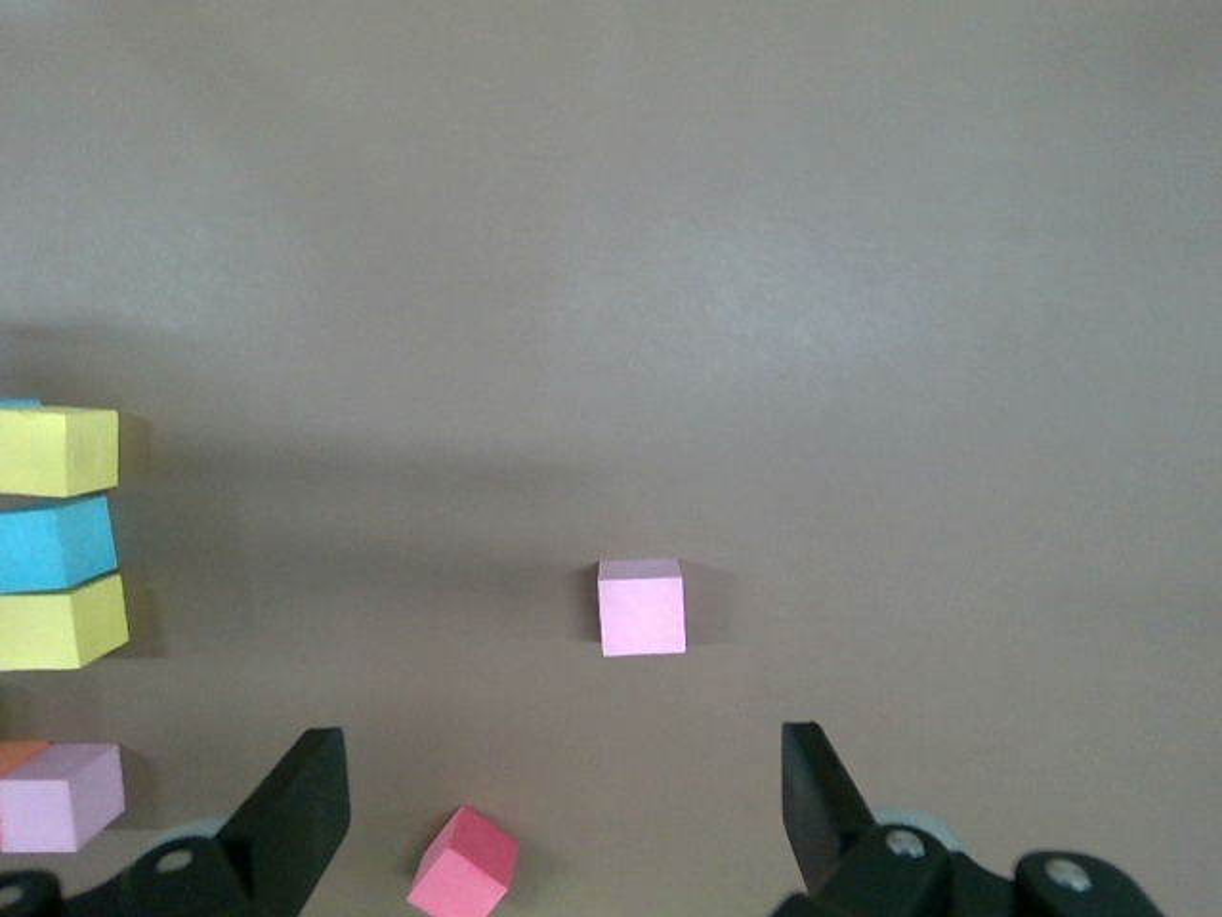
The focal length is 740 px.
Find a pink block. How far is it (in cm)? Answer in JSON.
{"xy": [638, 591], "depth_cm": 55.1}
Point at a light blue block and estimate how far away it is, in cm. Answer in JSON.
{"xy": [58, 545], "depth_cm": 55.4}
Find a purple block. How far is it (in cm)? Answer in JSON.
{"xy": [62, 797], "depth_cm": 58.1}
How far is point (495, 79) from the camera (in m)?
0.57
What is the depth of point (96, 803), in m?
0.61
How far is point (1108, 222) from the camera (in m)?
0.57
